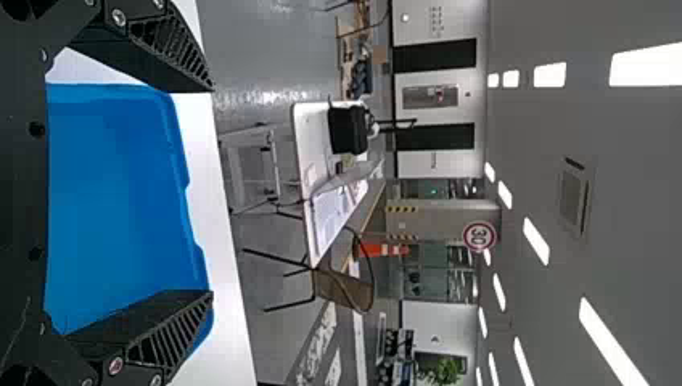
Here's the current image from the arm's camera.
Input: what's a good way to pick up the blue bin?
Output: hold it by the rim
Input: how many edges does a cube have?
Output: a cube has 12 edges.
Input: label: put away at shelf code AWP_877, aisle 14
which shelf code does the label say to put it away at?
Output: the label says shelf code AWP_877.
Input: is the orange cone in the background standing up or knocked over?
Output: it's standing upright on the floor.
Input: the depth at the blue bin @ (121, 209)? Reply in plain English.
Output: From the viewpoint of this photo, the blue bin @ (121, 209) is 0.4 meters away.
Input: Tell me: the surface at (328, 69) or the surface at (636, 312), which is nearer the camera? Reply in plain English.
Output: Of the surface at (636, 312) and the surface at (328, 69), the one nearer the lens is the surface at (636, 312).
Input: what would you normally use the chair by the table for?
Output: sitting on
